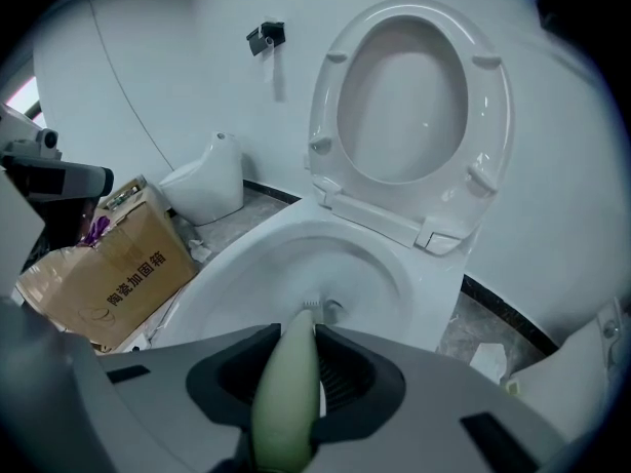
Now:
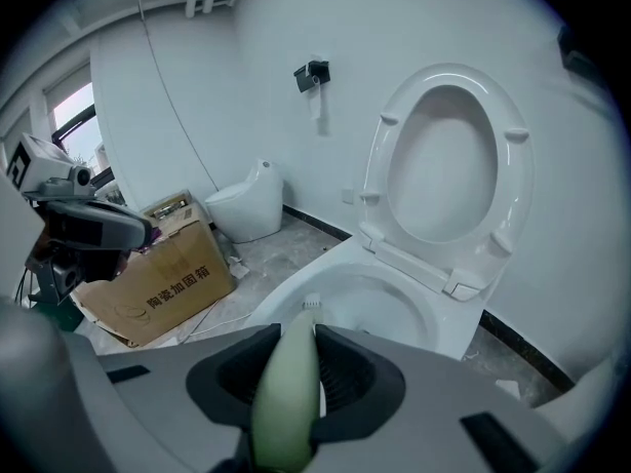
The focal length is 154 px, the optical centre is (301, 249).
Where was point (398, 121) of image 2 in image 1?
[346, 57]
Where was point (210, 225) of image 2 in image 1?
[169, 210]
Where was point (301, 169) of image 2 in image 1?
[260, 139]
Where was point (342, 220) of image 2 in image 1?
[306, 189]
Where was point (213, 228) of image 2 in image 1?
[173, 213]
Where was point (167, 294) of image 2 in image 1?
[126, 288]
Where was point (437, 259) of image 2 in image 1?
[404, 206]
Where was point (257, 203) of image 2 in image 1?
[214, 180]
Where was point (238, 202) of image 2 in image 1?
[193, 180]
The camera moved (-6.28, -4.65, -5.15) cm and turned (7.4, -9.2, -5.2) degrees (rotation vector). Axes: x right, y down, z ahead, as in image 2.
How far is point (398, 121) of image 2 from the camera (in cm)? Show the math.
In image 1: (346, 57)
Lens distortion: too large to triangulate
Depth ≈ 24.0 cm
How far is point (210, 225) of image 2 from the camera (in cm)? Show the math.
In image 1: (169, 210)
Lens distortion: too large to triangulate
Depth ≈ 161.7 cm
